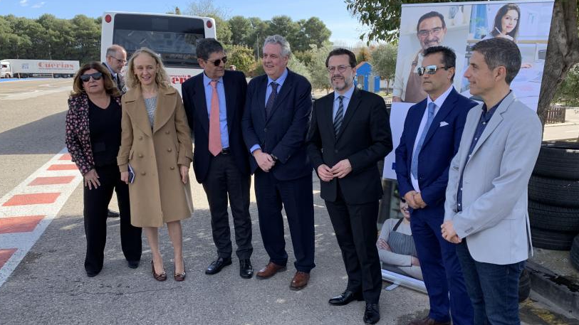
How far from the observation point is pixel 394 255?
374 cm

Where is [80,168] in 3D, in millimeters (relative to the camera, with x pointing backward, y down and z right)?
(-3714, 51, -1876)

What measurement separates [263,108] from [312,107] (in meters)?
0.44

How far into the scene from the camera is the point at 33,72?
71.4 m

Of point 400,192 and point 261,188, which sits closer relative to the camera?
point 400,192

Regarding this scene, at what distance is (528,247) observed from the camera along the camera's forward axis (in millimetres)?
2074

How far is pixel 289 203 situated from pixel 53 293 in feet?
7.18

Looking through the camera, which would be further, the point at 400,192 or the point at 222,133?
the point at 222,133

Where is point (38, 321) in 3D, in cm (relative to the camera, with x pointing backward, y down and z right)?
(-316, 121, -192)

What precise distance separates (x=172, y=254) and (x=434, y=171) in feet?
9.80

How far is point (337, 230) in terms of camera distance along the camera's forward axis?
332cm

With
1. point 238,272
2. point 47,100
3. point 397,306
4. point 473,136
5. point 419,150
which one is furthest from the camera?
point 47,100

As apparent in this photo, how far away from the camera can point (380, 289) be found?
321 cm

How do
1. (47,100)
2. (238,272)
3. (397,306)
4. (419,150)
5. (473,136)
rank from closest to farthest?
(473,136), (419,150), (397,306), (238,272), (47,100)

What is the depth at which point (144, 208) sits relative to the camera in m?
3.71

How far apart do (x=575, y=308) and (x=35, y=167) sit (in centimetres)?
899

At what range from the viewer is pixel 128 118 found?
363cm

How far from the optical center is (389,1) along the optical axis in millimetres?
5343

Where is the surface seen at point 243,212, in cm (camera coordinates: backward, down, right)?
(-401, 49, -44)

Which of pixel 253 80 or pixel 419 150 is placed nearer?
pixel 419 150

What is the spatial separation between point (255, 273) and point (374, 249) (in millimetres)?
1359

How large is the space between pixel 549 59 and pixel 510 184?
3528mm

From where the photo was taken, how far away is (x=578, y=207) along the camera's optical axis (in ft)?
12.9
